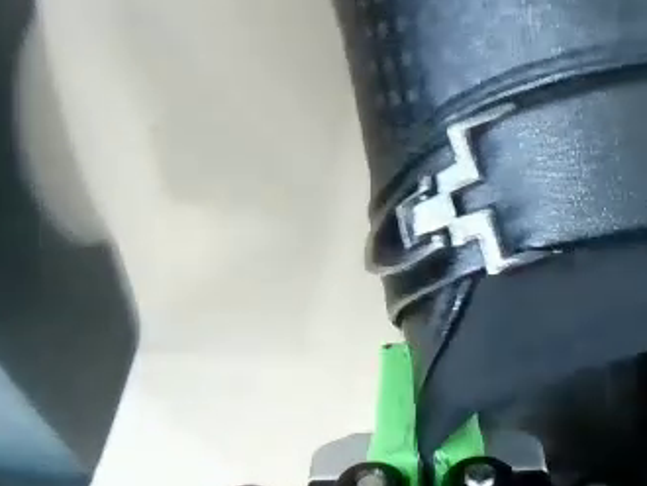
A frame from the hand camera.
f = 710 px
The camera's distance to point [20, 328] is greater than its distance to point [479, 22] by 7.9 cm.
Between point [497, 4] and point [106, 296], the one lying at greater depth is point [106, 296].
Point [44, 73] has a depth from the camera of 20.1 cm.
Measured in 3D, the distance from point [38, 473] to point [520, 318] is 17.7 cm.
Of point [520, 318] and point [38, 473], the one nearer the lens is point [520, 318].
